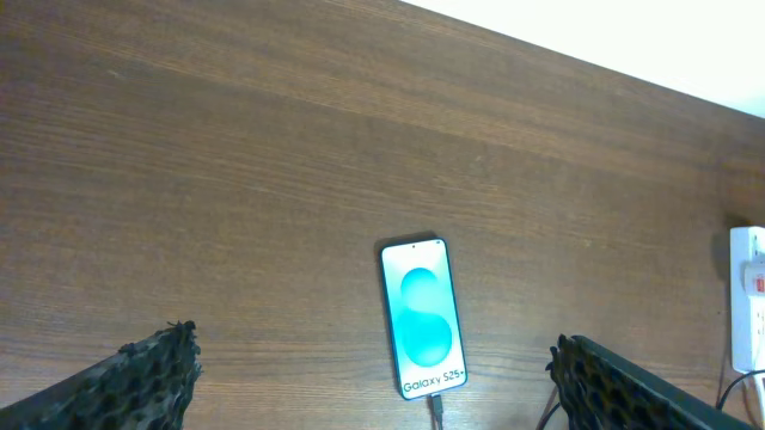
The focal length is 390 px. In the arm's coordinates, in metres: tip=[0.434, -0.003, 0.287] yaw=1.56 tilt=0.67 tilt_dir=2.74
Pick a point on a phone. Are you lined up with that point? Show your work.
Phone: pixel (426, 338)
Where the gripper would land, going straight down: (292, 296)
Offset right in the image ≈ 0.136 m
Offset up in the image ≈ -0.045 m
Image right, in the arm's axes = (cos(yaw), sin(yaw)) = (cos(1.56), sin(1.56)) = (0.011, 1.000)
Image up, in the arm's axes = (-sin(yaw), cos(yaw)) = (-1.000, 0.011)
Move = offset right · image right + offset up · image up = 0.136 · (0.011, 1.000) + (-0.045) · (-1.000, 0.011) = (0.046, 0.136) m
Target = tip + move = (0.434, -0.003) + (0.046, 0.136) = (0.480, 0.133) m
Length of the move = √(0.046² + 0.136²) = 0.144 m
Lined up (within 0.02 m)? 0.144 ≥ 0.02, so no
